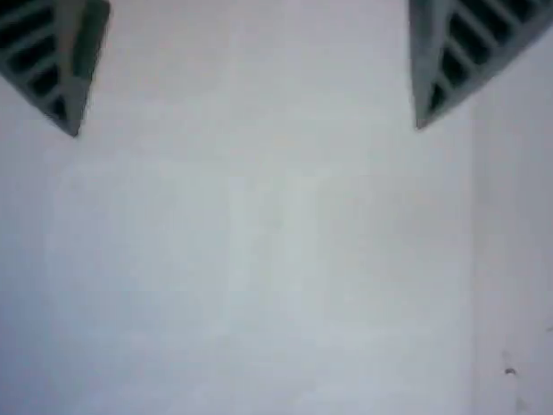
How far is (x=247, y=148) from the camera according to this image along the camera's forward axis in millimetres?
233

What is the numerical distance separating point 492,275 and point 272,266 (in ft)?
0.385

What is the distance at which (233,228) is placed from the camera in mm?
235

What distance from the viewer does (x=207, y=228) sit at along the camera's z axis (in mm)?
237

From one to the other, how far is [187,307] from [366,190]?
0.405 feet

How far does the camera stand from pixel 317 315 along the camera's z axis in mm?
228

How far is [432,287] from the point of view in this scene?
8.60 inches

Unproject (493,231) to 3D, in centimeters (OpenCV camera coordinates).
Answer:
(11.4, 1.3, 21.4)

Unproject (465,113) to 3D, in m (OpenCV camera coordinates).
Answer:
(0.100, -0.050, 0.216)

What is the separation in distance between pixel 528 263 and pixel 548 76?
98 millimetres

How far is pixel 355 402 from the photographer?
8.82 inches

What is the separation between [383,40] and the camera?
0.726 feet

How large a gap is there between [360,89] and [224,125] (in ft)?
0.262

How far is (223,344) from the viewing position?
23.5cm

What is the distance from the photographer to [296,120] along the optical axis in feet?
0.751

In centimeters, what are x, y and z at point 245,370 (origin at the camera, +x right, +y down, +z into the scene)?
(-1.8, 9.4, 23.3)

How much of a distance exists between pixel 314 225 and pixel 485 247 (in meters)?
0.090

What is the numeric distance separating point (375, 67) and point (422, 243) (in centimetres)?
9.9
